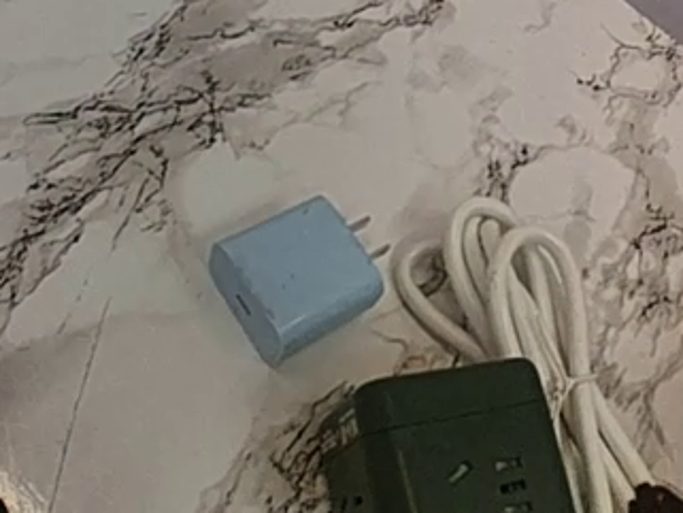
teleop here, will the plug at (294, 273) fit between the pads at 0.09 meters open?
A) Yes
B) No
A
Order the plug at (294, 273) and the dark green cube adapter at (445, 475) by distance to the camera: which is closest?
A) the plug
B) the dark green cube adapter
B
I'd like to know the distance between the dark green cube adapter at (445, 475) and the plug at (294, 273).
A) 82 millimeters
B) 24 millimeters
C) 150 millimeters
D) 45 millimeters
A
